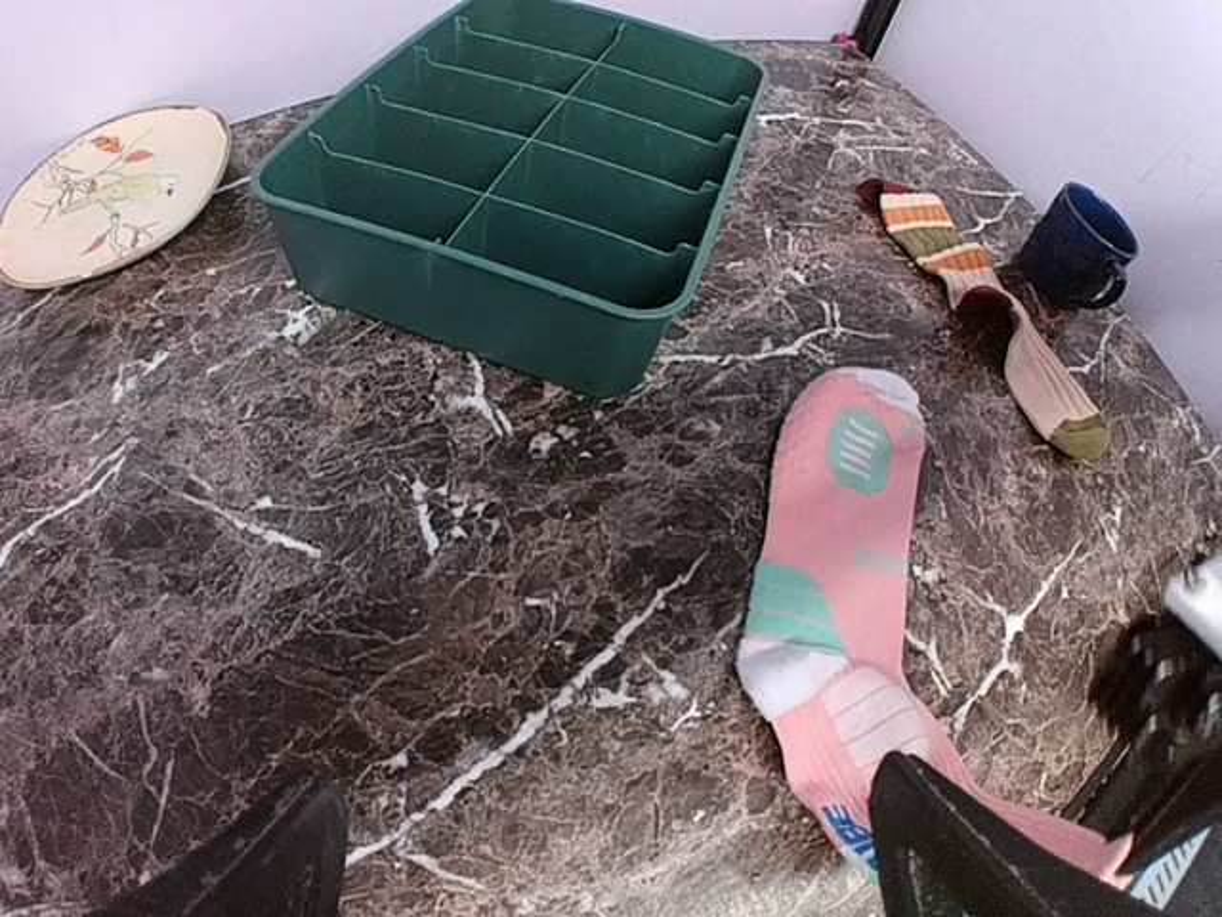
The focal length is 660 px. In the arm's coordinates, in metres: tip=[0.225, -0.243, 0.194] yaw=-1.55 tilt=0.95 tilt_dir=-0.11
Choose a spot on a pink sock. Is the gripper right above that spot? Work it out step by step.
Pink sock: at (821, 654)
Where the gripper would land: (531, 804)
Error right in the image ~ 0.129 m
Error up in the image ~ 0.063 m
Image right, in the arm's axes = (cos(yaw), sin(yaw)) = (cos(-1.55), sin(-1.55)) = (0.021, -1.000)
Image up, in the arm's axes = (-sin(yaw), cos(yaw)) = (1.000, 0.021)
Move = error right * image right + error up * image up = 0.129 * (0.021, -1.000) + 0.063 * (1.000, 0.021) = (0.066, -0.128) m
New position = tip + move = (0.225, -0.243) + (0.066, -0.128) = (0.291, -0.371) m
Distance to move = sqrt(0.066**2 + (-0.128)**2) = 0.144 m
Lined up (within 0.02 m)? 0.144 >= 0.02, so no
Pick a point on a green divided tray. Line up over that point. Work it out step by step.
Green divided tray: at (510, 191)
Where the gripper would land: (531, 804)
Error right in the image ~ -0.029 m
Error up in the image ~ 0.305 m
Image right, in the arm's axes = (cos(yaw), sin(yaw)) = (cos(-1.55), sin(-1.55)) = (0.021, -1.000)
Image up, in the arm's axes = (-sin(yaw), cos(yaw)) = (1.000, 0.021)
Move = error right * image right + error up * image up = -0.029 * (0.021, -1.000) + 0.305 * (1.000, 0.021) = (0.304, 0.035) m
New position = tip + move = (0.225, -0.243) + (0.304, 0.035) = (0.529, -0.208) m
Distance to move = sqrt(0.304**2 + 0.035**2) = 0.306 m
Lined up before moving (within 0.02 m)? 0.306 >= 0.02, so no
